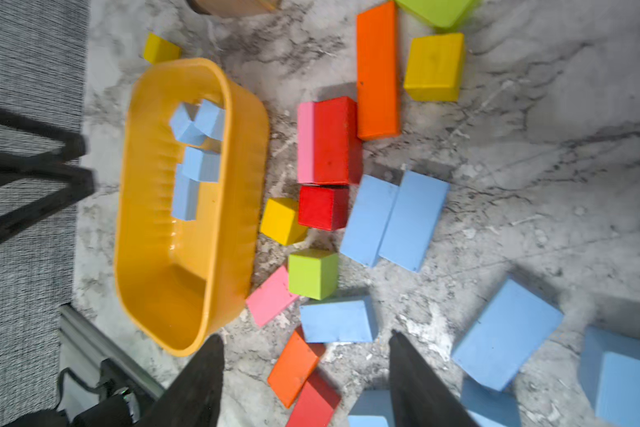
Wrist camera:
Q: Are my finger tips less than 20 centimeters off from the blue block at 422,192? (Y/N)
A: Y
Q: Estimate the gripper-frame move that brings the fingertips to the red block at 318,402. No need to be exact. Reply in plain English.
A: The fingertips will meet the red block at 318,402 after a gripper-frame move of 1 centimeter to the right, 16 centimeters down and 7 centimeters forward.
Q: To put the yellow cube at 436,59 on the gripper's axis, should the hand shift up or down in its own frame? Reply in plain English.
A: For pointing at the yellow cube at 436,59, the required vertical shift in the gripper's own frame is up.
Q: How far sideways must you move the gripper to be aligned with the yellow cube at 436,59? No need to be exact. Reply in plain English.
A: Relative to the jaws, the side-to-side position of the yellow cube at 436,59 is 8 centimeters to the right.
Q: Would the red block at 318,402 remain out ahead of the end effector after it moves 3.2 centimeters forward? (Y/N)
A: Y
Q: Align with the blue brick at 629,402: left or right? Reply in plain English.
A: Aligning the TCP with the blue brick at 629,402 requires a shift to the right.
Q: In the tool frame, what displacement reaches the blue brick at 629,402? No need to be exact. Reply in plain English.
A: The hand-frame displacement from the fingertips to the blue brick at 629,402 is 14 centimeters to the right, 5 centimeters down and 1 centimeter forward.
